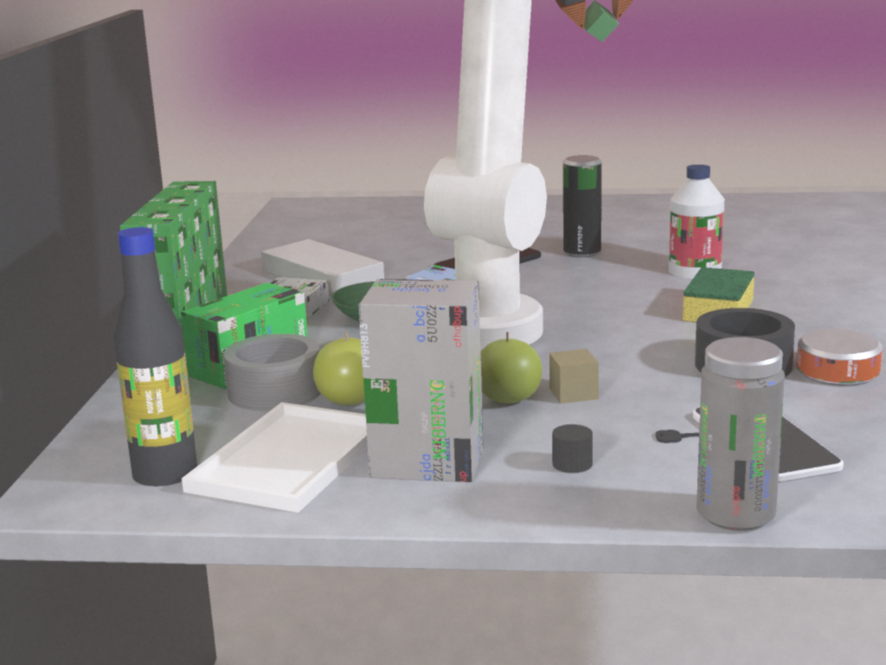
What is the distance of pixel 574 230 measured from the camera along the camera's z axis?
1.76 m

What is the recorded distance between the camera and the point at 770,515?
41.30 inches

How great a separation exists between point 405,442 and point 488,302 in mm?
342

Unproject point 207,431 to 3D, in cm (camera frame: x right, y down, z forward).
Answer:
(-23.4, 9.8, 127.3)

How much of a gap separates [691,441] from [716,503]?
173 mm

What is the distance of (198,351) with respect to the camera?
4.543 feet

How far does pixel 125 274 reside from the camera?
111.5 cm

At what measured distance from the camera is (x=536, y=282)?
1.68m

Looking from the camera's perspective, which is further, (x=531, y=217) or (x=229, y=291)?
(x=229, y=291)

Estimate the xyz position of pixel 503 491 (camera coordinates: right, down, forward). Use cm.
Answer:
(5.3, 14.0, 113.0)

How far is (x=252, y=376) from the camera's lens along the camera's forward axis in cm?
130.4

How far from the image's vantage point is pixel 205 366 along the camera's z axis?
1.38m

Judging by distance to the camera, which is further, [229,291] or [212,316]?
[229,291]

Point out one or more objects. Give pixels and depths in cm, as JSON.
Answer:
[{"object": "cap", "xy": [572, 448], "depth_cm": 115.0}, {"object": "jar", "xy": [740, 433], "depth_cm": 101.4}]

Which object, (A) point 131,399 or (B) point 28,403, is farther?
(B) point 28,403

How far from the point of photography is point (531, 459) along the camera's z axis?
1.19 metres

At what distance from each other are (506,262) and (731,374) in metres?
0.48

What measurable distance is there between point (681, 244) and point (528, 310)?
0.30 metres
